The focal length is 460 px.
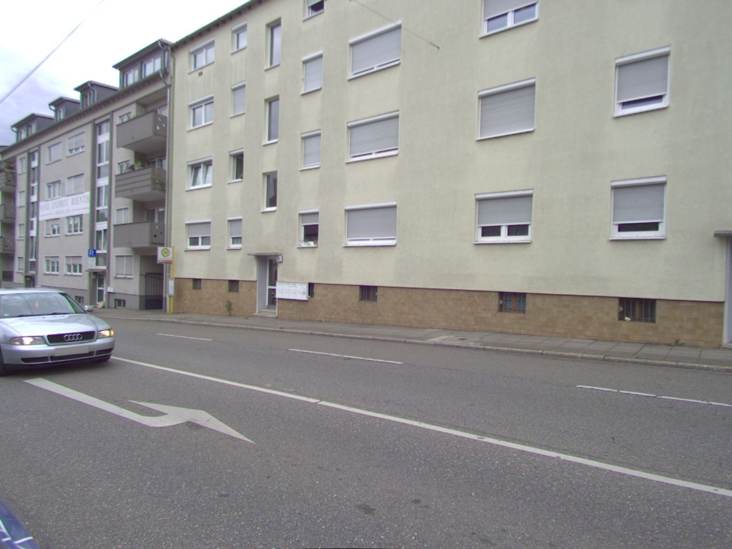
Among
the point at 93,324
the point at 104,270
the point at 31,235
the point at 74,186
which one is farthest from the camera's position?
the point at 31,235

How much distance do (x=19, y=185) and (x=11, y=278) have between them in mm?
8073

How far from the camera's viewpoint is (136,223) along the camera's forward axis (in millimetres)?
26115

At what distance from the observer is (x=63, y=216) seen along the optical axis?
32.1 m

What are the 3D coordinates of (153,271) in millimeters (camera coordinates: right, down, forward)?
(-12268, -179, 25961)

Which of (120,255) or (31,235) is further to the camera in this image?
(31,235)

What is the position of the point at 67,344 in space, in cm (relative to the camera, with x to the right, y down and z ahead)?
(-520, 118, 778)

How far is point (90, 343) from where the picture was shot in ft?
26.6

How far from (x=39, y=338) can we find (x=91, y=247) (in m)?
25.2

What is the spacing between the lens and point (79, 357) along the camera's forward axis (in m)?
8.44

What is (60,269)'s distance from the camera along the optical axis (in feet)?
106

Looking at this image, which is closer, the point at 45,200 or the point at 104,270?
the point at 104,270

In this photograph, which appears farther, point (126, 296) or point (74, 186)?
point (74, 186)

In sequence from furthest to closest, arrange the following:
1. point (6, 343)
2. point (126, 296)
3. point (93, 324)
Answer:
point (126, 296) > point (93, 324) > point (6, 343)

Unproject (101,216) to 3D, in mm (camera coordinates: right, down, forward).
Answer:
(-17314, -3732, 29371)

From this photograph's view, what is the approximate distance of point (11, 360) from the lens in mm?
7295

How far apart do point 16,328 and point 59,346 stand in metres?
0.69

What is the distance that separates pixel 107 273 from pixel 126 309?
10.4 feet

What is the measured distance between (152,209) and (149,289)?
14.7 ft

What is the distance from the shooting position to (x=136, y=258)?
2546 cm

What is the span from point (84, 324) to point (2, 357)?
4.27ft

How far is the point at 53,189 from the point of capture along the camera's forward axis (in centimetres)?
3399

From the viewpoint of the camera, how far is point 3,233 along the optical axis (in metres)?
41.1
